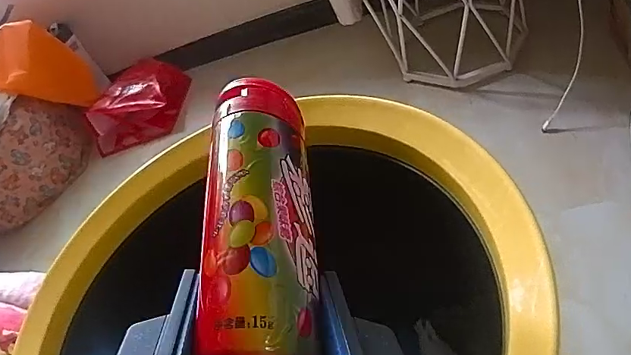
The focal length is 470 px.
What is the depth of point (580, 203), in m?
0.62
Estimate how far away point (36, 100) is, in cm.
139.2
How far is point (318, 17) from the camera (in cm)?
136.5
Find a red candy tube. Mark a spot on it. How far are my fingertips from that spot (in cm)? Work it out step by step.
Where the fingertips would meet: pixel (263, 299), depth ≈ 12.9 cm
Red candy tube: pixel (260, 235), depth ≈ 10.8 cm
Ahead = object depth - fingertip depth = 10.8 - 12.9 = -2.1 cm
Right of the fingertips ≈ -0.1 cm
Down from the fingertips ≈ -2.2 cm
Straight-line distance = √(ahead² + right² + down²) = √((-2.1)² + (-0.1)² + (-2.2)²) = 3.0 cm
